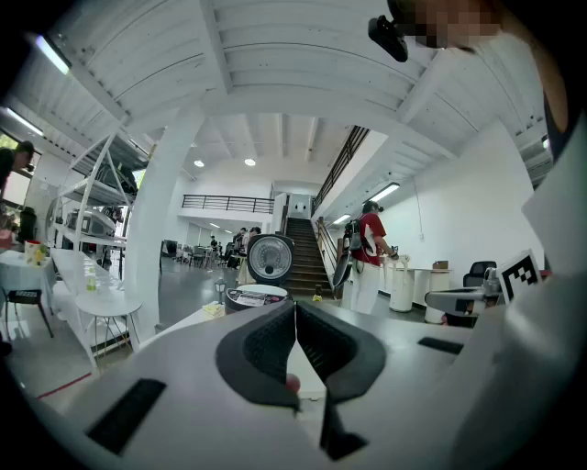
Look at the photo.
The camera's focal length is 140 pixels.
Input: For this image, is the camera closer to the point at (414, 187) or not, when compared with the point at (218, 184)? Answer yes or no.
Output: yes
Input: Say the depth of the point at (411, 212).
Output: Around 2.31 m.
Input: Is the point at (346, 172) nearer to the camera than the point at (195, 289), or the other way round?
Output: Closer: the point at (195, 289)
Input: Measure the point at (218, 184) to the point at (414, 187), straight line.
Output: Around 7.45 m.
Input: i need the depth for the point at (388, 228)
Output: Roughly 2.98 m.
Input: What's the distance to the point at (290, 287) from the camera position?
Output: About 2.94 m from the camera.
